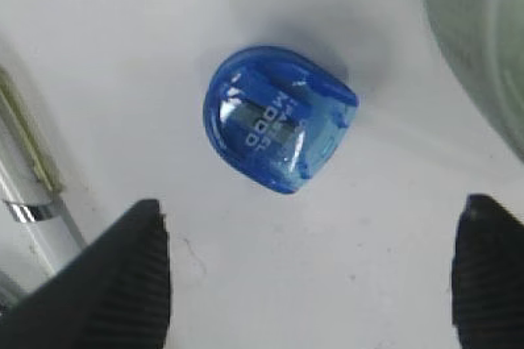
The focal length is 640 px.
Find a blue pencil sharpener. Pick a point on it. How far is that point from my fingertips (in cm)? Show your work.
Where the fingertips would meet: pixel (309, 216), depth ~ 12.1 cm
Blue pencil sharpener: pixel (277, 112), depth ~ 17.8 cm
Ahead = object depth - fingertip depth = 17.8 - 12.1 = 5.7 cm
Right of the fingertips ~ -1.0 cm
Down from the fingertips ~ -1.7 cm
Total distance = sqrt(ahead**2 + right**2 + down**2) = sqrt(5.7**2 + (-1.0)**2 + (-1.7)**2) = 6.0 cm
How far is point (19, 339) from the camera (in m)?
0.074
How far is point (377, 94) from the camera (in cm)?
19.7
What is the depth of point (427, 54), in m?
0.195
